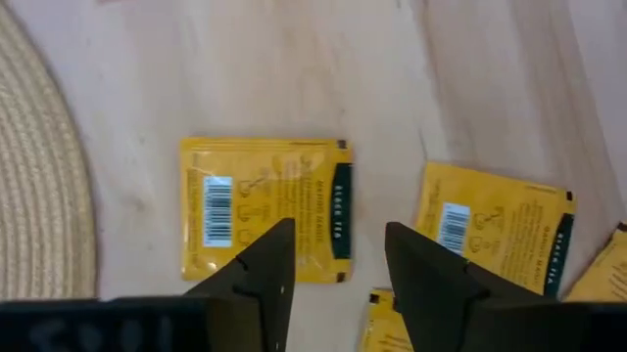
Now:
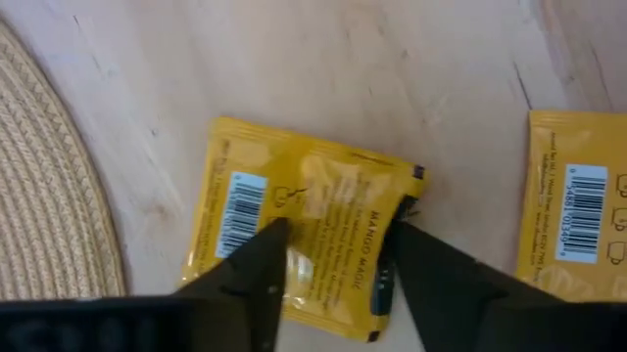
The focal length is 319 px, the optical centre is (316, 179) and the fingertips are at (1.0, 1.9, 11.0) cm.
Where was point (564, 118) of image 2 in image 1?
[446, 170]
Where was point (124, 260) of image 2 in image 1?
[98, 242]
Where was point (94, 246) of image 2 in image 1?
[74, 227]
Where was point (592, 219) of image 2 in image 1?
[457, 242]
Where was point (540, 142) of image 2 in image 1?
[429, 185]
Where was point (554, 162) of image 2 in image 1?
[437, 200]
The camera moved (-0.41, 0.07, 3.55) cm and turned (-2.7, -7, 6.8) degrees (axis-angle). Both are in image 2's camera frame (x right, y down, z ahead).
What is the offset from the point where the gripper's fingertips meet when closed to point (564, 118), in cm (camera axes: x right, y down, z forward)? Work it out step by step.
Same point in image 1: (446, 170)
Lens distortion: small
Without the rotation = (446, 170) rotated by (2.7, 7, -6.8) degrees = (492, 135)
Parallax in x = 492 - 564 = -72 px
Pixels from centre = 492 - 316 = 176 px
Depth = (focal length · move right - pixels from centre · move ahead) / parallax = (319 · (-0.41) - 176 · 3.55) / (-72) = (-130.79 - 624.8) / (-72) = -755.59 / (-72) = 10.5 cm
Right of the camera = (x - centre x) · depth / focal length = (564 - 316) · 10.5 / 319 = 8.2 cm
Down from the camera = (y - centre y) · depth / focal length = (118 - 179) · 10.5 / 319 = -2.0 cm
From the fingertips = (right, down, depth) - fingertips = (8.2, -2.0, 10.5) - (1.0, 1.9, 11.0) = (7.2, -3.9, -0.5) cm
Between the fingers? no
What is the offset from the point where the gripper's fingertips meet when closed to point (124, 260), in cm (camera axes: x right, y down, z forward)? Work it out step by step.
Same point in image 1: (98, 242)
Lens distortion: small
Without the rotation = (98, 242) rotated by (2.7, 7, -6.8) degrees = (160, 244)
Parallax in x = 160 - 124 = 36 px
Pixels from centre = 160 - 316 = -156 px
Depth = (focal length · move right - pixels from centre · move ahead) / parallax = (319 · (-0.41) - (-156) · 3.55) / 36 = (-130.79 - (-553.8)) / 36 = 423.01 / 36 = 11.8 cm
Right of the camera = (x - centre x) · depth / focal length = (124 - 316) · 11.8 / 319 = -7.1 cm
Down from the camera = (y - centre y) · depth / focal length = (260 - 179) · 11.8 / 319 = 3.0 cm
From the fingertips = (right, down, depth) - fingertips = (-7.1, 3.0, 11.8) - (1.0, 1.9, 11.0) = (-8.1, 1.1, 0.8) cm
Between the fingers? no
